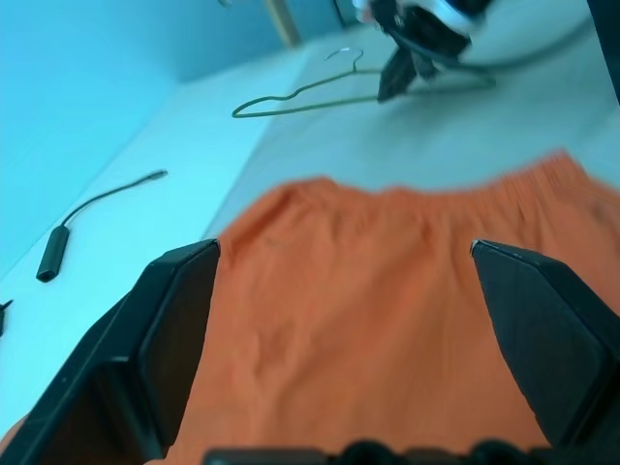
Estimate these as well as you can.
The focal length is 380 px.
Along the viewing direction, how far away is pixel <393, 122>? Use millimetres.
430 mm
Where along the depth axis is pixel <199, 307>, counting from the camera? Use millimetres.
85 mm
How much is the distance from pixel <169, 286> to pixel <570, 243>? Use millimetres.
246 mm
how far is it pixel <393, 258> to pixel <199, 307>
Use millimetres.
215 mm
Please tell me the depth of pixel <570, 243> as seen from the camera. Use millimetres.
233 mm
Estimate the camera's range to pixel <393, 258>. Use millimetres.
282 mm
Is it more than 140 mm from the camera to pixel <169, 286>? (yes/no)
no
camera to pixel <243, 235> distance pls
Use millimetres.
361 mm
